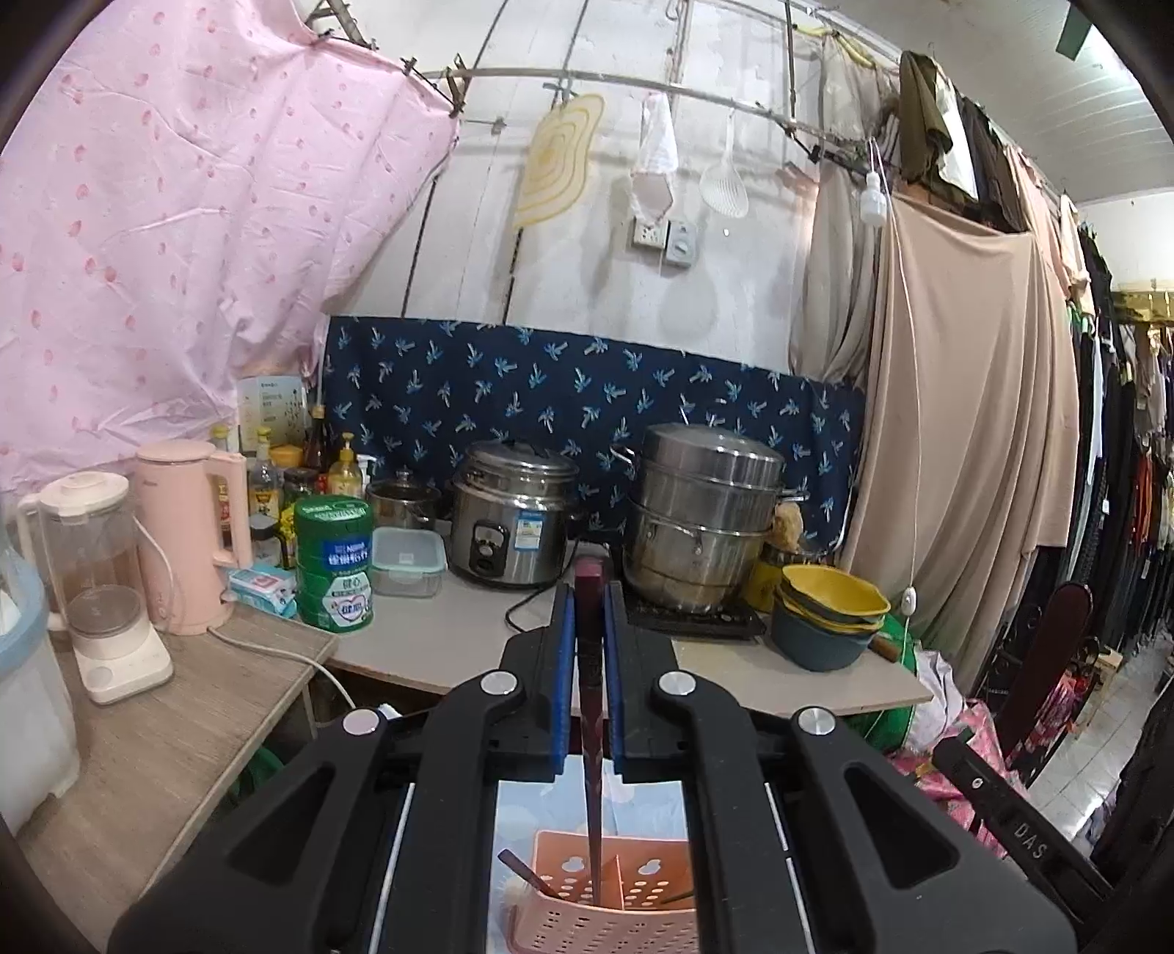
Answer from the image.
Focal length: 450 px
Please compare the steel steamer pot at (706, 492) and the blue patterned cloth at (417, 389) and say which is nearer to the camera. The steel steamer pot.
Tell me if the steel steamer pot at (706, 492) is wider than 14 centimetres. Yes.
